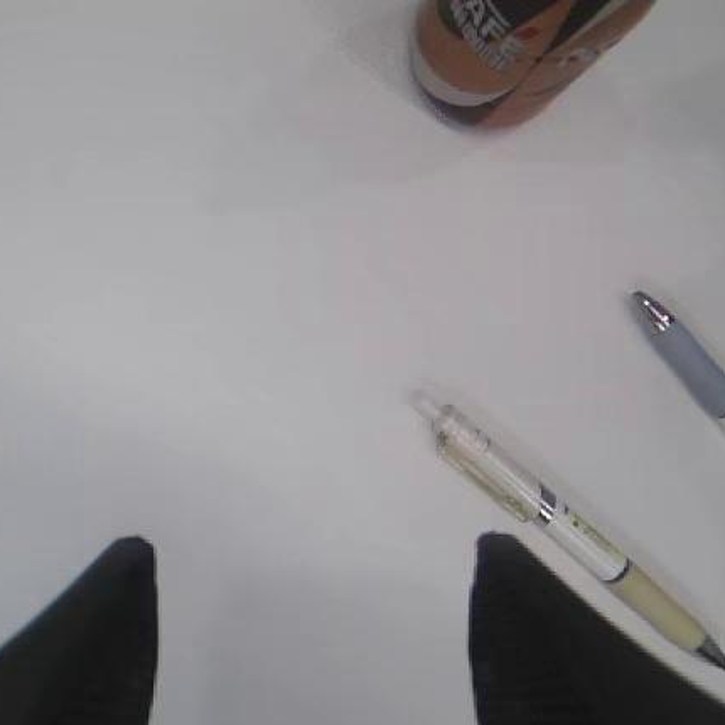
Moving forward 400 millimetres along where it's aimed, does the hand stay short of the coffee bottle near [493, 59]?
no
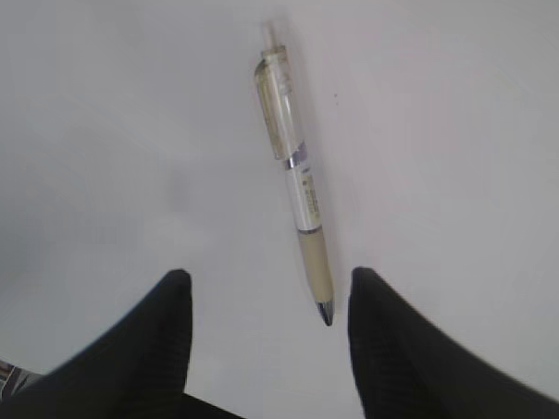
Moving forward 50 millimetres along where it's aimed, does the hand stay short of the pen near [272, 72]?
yes
